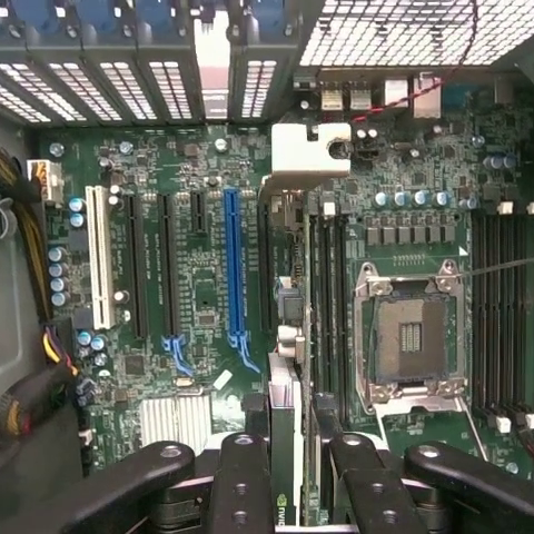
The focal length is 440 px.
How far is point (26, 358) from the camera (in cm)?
24.9
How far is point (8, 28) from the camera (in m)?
0.158
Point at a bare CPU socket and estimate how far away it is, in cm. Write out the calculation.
Pixel: (408, 338)
Opposite edges: (410, 299), (410, 381)
Span in the image = 381 - 299 = 82 px
Real span: about 5.5 cm
Depth = focal length * real span / span in the image = 440 * 5.5 / 82 = 29.5 cm
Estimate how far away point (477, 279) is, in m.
0.291
